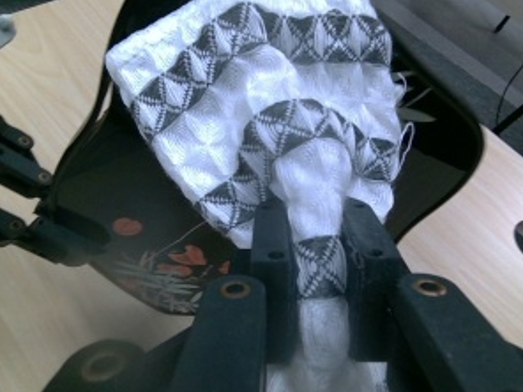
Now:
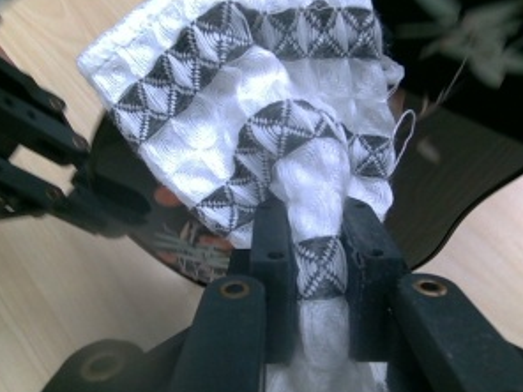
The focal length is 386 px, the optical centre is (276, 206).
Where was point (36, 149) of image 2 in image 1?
[3, 182]
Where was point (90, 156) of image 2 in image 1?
[53, 189]
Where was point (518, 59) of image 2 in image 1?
[422, 117]
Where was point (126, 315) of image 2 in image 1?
[88, 341]
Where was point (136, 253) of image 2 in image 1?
[101, 280]
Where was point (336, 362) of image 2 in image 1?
moved
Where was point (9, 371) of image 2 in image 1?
out of view
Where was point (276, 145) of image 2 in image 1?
moved
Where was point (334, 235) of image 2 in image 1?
moved
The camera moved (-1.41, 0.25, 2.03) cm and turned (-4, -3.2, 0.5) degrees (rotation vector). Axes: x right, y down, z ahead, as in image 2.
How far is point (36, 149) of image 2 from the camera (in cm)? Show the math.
In image 1: (3, 182)
Lens distortion: small
With the camera's turn undone = (3, 182) rotated by (4, 3.2, -0.5) degrees = (32, 158)
Shift in y = 158 − 149 = 9 px, too small to triangulate
Estimated depth ≈ 18.6 cm
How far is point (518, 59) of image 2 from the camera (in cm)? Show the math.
In image 1: (422, 117)
Lens distortion: small
With the camera's turn undone = (422, 117) rotated by (4, 3.2, -0.5) degrees = (449, 84)
Shift in x = 449 − 518 = -69 px
Pixels from centre = 449 − 276 = 173 px
Depth = (focal length × move right − pixels from centre × move ahead) ÷ shift = (386 × (-1.41) − 173 × 2.03) ÷ (-69) = (-544.26 − 351.19) ÷ (-69) = -895.45 ÷ (-69) = 13.0 cm
